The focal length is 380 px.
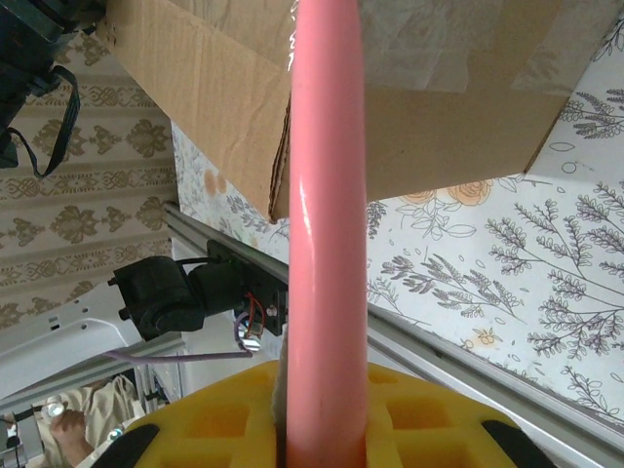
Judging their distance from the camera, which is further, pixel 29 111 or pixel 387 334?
pixel 29 111

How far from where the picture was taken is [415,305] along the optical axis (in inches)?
11.32

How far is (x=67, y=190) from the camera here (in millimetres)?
636

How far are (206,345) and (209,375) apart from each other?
0.217 feet

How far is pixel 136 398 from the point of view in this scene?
1.296 m

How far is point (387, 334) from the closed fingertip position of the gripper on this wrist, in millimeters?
236

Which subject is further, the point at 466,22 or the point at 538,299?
the point at 538,299

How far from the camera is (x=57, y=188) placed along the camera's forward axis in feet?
2.051

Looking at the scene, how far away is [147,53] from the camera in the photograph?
0.167 meters

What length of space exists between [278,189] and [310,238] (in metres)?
0.043

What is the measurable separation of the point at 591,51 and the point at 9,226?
2.454ft

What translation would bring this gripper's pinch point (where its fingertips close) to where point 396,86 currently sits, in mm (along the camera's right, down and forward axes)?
(23, -79, 18)

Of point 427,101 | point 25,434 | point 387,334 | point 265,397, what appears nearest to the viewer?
point 265,397

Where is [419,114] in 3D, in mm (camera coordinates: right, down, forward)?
(34, -39, 124)

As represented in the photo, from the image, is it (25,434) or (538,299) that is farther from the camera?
(25,434)

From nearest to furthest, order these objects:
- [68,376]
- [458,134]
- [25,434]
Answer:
[458,134]
[68,376]
[25,434]

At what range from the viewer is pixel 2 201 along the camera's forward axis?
0.585 meters

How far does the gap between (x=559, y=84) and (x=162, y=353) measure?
30.48 inches

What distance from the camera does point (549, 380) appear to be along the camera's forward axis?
218 mm

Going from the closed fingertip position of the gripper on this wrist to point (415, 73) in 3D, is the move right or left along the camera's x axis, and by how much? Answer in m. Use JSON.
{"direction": "right", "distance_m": 0.029}

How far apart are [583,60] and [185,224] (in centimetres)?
61.1

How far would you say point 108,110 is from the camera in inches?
25.42

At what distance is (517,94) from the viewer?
0.501 feet

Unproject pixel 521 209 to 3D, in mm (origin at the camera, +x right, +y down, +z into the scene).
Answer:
(116, -14, 213)

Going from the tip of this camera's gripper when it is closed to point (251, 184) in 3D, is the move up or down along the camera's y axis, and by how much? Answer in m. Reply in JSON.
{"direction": "up", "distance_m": 0.050}

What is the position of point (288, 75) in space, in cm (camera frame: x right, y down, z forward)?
(-0.6, -3.7, 8.9)

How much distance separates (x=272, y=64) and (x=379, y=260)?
0.234 metres
